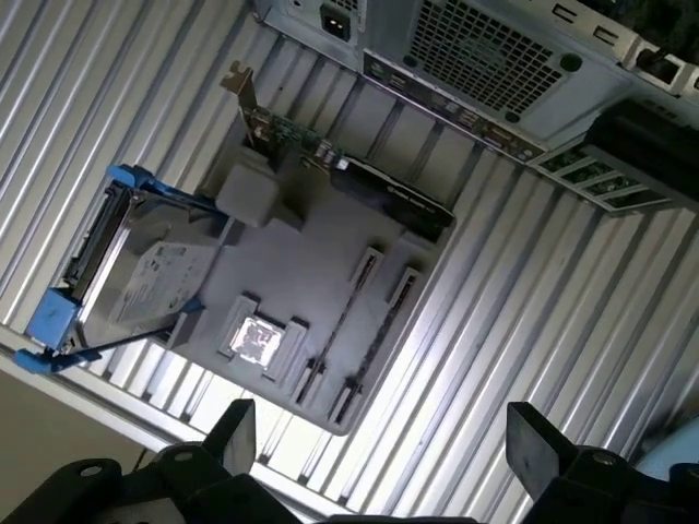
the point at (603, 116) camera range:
239 millimeters
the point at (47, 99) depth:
377 millimeters
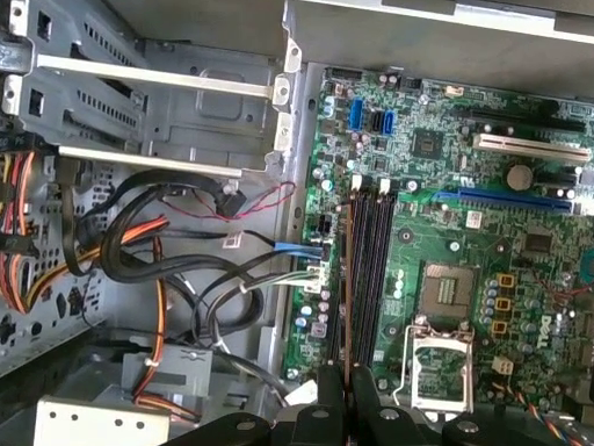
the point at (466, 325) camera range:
352 millimeters
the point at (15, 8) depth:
206 millimeters
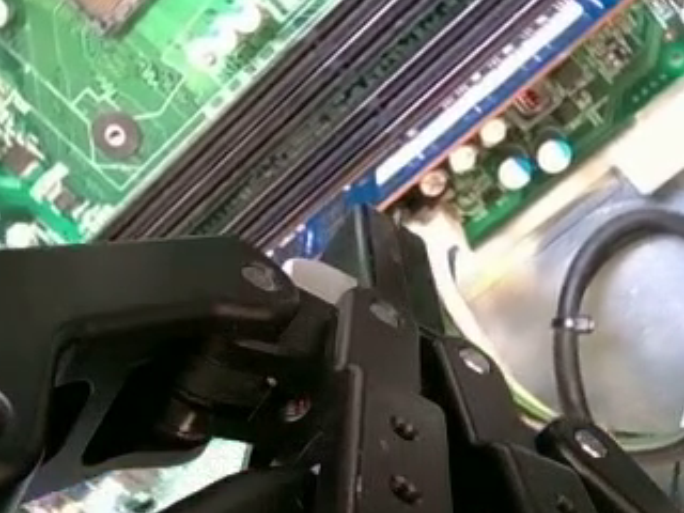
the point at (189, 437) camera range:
105 millimeters
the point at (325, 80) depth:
194 millimeters
